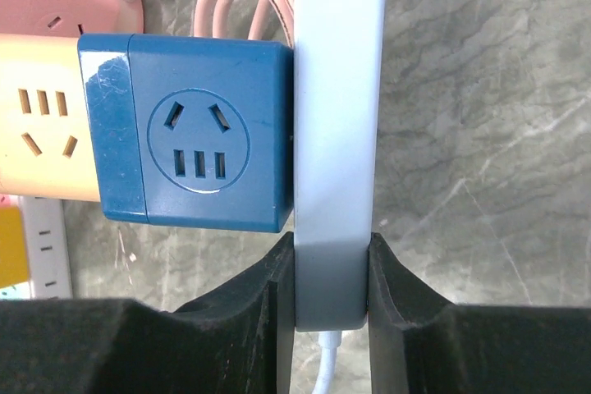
For a two-finger grasp, how wide is the dark-blue cube adapter at (189, 96)? Answer: 0.061 meters
need distance the dark-blue cube adapter at (189, 96) to the beige cube adapter at (43, 152) Answer: 0.063 meters
